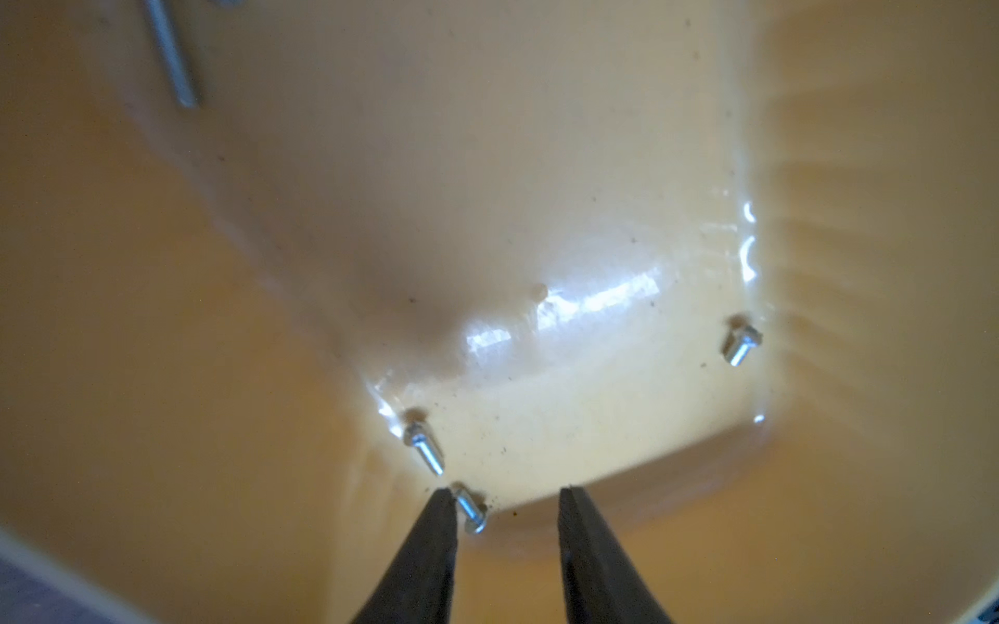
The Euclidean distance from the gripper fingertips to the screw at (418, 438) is 45 millimeters.
